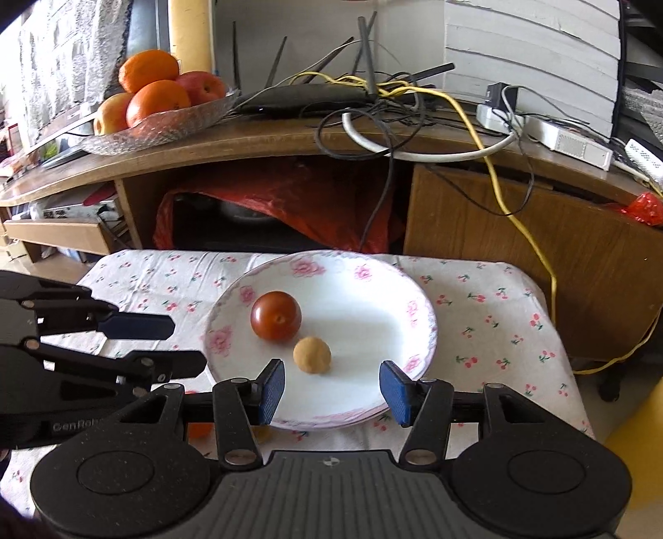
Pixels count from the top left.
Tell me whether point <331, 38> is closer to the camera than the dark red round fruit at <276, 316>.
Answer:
nope
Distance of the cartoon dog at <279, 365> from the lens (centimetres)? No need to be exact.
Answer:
no cartoon dog visible
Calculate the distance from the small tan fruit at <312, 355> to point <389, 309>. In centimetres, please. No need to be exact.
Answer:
9 cm
